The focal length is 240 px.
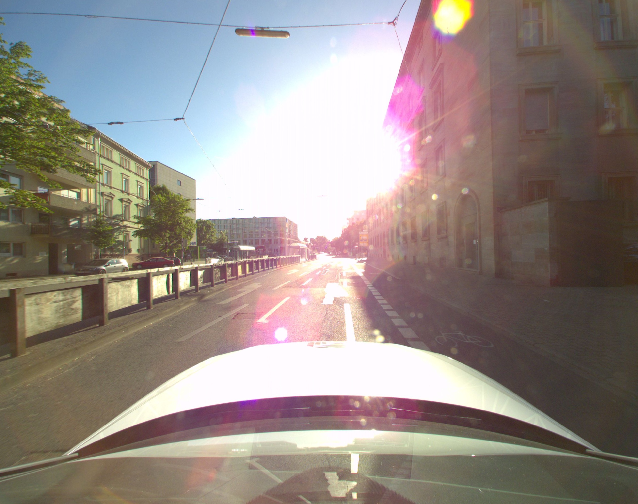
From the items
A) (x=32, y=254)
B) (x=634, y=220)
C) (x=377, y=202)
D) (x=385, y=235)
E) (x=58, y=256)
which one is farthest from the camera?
(x=377, y=202)

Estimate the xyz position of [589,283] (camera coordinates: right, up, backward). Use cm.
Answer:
(927, -113, -832)

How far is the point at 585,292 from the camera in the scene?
7.43m

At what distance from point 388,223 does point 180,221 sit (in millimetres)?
29812

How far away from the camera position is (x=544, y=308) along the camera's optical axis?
592 cm

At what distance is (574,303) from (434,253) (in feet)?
41.2

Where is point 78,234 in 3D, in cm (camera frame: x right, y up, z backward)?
(-2420, 154, -2360)

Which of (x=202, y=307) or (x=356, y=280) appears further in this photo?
(x=356, y=280)

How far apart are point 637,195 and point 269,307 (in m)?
16.4

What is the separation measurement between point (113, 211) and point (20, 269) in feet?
42.3

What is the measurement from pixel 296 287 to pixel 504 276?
9.52m

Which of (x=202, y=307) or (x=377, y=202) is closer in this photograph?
(x=202, y=307)

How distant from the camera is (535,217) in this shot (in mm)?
9163

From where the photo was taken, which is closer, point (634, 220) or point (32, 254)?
point (634, 220)

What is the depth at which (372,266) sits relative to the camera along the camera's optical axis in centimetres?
2560

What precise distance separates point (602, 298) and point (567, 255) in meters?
2.43

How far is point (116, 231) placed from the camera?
102 feet

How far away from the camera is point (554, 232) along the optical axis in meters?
8.55

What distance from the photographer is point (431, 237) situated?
1895 cm

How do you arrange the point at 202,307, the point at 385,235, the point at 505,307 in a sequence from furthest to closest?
the point at 385,235 → the point at 202,307 → the point at 505,307

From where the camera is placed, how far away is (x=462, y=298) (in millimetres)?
7338

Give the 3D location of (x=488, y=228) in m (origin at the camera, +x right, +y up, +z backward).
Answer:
(7.96, 1.04, -11.53)

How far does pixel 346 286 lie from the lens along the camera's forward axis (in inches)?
430
